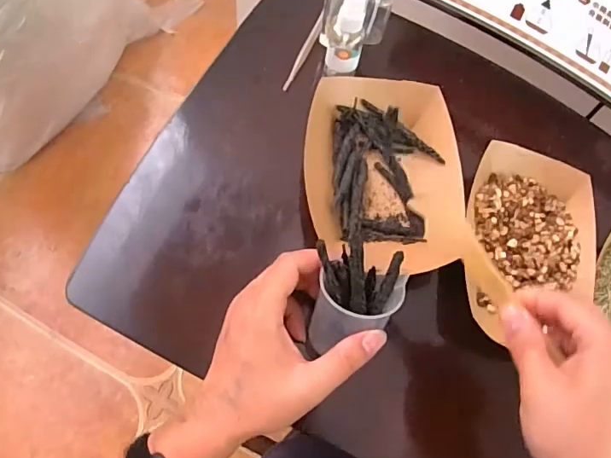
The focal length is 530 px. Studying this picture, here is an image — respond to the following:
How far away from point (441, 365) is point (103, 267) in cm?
31.2

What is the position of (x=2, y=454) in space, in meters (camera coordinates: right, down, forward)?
(-0.614, 0.438, 0.855)

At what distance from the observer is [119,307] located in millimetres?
379

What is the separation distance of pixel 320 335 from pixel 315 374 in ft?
0.17

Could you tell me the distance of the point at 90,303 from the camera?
1.237 ft

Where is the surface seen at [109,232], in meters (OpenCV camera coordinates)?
(-0.155, 0.000, 0.396)

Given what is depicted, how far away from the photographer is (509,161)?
42.3 cm

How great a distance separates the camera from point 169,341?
1.228 ft

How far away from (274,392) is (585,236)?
0.967 ft

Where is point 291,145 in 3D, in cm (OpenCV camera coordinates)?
(-1.1, -7.0, 43.3)

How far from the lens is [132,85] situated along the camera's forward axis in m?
1.10

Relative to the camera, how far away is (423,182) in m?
0.42

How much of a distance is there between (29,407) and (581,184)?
1.01m

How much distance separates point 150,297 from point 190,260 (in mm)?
42

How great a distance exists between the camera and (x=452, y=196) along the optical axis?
40.1 cm

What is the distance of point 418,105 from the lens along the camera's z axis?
430 millimetres

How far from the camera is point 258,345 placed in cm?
30.6
